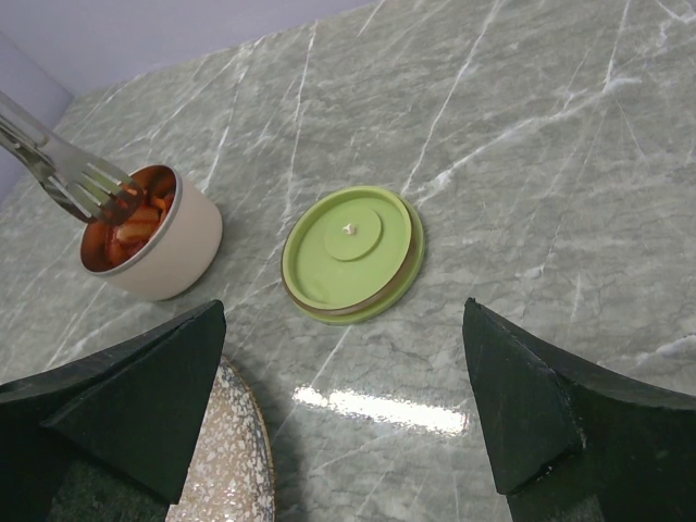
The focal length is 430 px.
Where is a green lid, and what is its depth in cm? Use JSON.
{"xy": [353, 250], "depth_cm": 31.4}
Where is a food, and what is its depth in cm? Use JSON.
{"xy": [126, 238], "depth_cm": 39.6}
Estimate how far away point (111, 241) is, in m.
0.395
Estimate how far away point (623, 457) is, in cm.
5.8
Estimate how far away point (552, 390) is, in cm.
7.9
